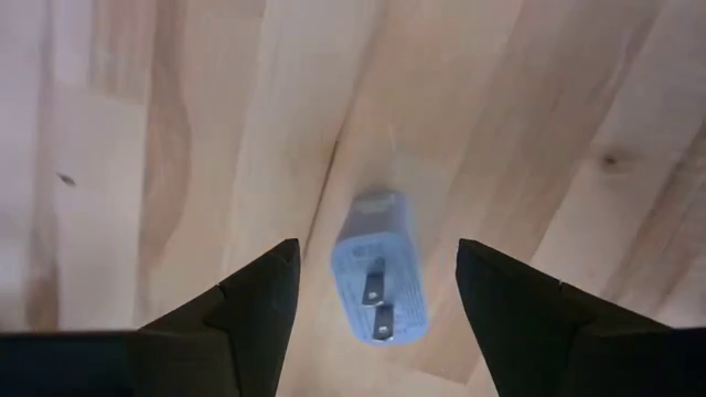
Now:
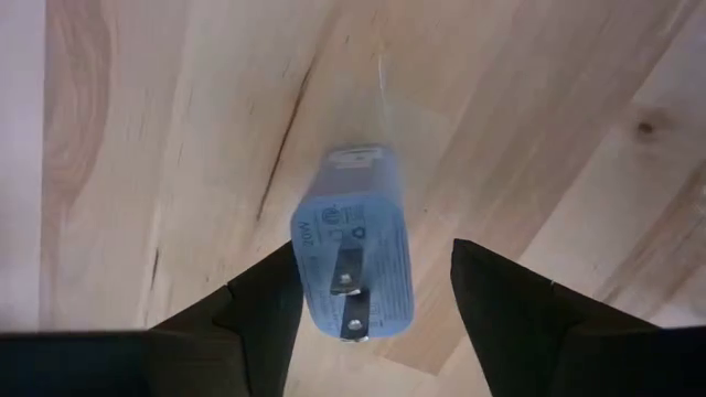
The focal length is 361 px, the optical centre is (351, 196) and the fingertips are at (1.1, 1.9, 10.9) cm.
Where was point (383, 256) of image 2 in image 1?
[400, 279]
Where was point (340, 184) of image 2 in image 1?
[364, 227]
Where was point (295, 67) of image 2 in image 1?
[327, 135]
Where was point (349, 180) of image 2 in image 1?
[371, 223]
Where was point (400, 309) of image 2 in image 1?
[418, 318]
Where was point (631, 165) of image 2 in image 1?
[604, 191]
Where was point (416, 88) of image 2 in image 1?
[420, 145]
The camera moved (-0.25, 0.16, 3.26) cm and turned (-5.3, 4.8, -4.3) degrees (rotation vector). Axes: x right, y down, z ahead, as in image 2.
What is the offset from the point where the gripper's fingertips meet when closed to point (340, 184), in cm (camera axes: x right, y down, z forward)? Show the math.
Same point in image 1: (364, 227)
Lens distortion: small
Corrected for the turn = (364, 227) rotated by (5.3, -4.8, 4.3) degrees = (333, 193)
Parallax in y = 193 - 184 = 9 px, too small to triangulate
Depth by eye ≈ 8.9 cm
Right of the camera = (x - centre x) × depth / focal length = (340 - 351) × 8.9 / 361 = -0.3 cm
Down from the camera = (y - centre y) × depth / focal length = (184 - 196) × 8.9 / 361 = -0.3 cm
Offset = (right, down, depth) - fingertips = (-0.3, -0.3, 8.9) - (1.1, 1.9, 10.9) = (-1.4, -2.2, -2.0) cm
Between the fingers? no
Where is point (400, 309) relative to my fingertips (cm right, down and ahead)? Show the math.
Same point in image 1: (418, 318)
Lens distortion: small
Corrected for the turn = (418, 318) rotated by (5.3, -4.8, 4.3) degrees = (378, 284)
Parallax in y = 284 - 309 = -25 px
Pixels from centre = 284 - 196 = 88 px
Depth = (focal length × move down - pixels from centre × move ahead) / parallax = (361 × 0.16 - 88 × 3.26) / (-25) = (57.76 - 286.88) / (-25) = -229.12 / (-25) = 9.2 cm
Right of the camera = (x - centre x) × depth / focal length = (400 - 351) × 9.2 / 361 = 1.2 cm
Down from the camera = (y - centre y) × depth / focal length = (309 - 196) × 9.2 / 361 = 2.9 cm
Offset = (right, down, depth) - fingertips = (1.2, 2.9, 9.2) - (1.1, 1.9, 10.9) = (0.1, 1.0, -1.7) cm
Between the fingers? yes
